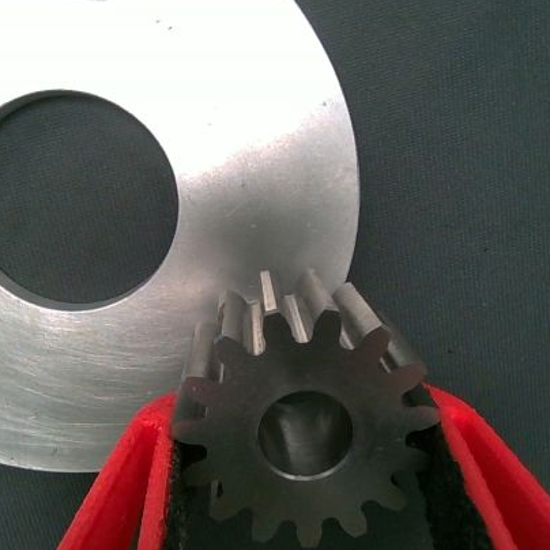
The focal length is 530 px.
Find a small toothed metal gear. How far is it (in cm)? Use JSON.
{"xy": [298, 388], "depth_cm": 7.9}
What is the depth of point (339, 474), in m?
0.082
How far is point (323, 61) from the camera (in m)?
0.117
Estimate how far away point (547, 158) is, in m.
0.132
